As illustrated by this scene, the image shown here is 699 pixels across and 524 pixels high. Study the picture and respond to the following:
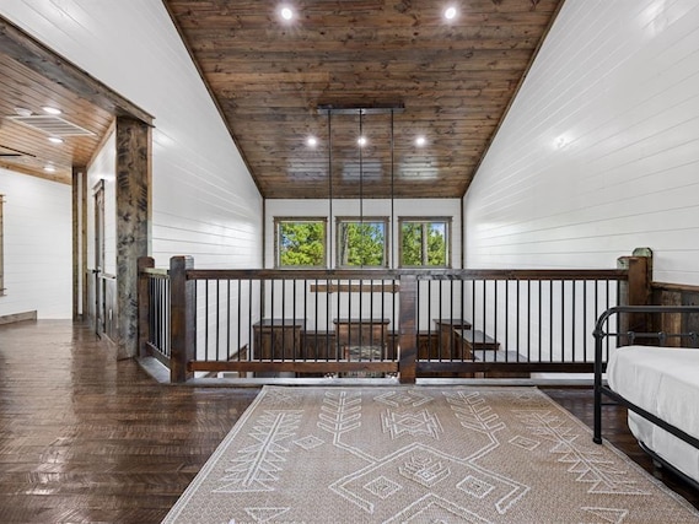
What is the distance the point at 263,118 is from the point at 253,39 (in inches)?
52.6

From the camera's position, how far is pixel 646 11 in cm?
305

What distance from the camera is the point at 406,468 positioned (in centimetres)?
203

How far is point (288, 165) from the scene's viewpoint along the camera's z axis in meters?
7.34

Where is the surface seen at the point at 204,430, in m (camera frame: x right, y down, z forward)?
(-0.86, 1.00, 2.51)

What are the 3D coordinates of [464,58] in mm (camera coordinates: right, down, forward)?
(1384, -2443, 5028)

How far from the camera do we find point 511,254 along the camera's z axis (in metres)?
5.83

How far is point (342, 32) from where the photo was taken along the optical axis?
475 cm

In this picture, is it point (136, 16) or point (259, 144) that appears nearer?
point (136, 16)

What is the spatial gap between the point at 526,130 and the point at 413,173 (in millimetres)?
2626

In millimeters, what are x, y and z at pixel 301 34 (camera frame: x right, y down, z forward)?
(-542, -2579, 4782)

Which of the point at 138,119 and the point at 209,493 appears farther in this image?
the point at 138,119

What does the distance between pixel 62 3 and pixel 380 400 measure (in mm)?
3698

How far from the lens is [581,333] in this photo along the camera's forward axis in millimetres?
4350

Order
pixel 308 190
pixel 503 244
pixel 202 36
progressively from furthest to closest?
pixel 308 190, pixel 503 244, pixel 202 36

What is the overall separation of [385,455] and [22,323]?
745 cm

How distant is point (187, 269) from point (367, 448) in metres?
2.11

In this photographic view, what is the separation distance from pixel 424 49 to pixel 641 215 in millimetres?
3093

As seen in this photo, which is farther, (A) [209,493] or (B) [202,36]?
(B) [202,36]

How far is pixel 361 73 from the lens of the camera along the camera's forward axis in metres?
5.28

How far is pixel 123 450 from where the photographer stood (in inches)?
88.6

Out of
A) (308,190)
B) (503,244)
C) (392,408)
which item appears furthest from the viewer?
(308,190)

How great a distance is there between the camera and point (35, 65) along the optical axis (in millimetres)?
3072
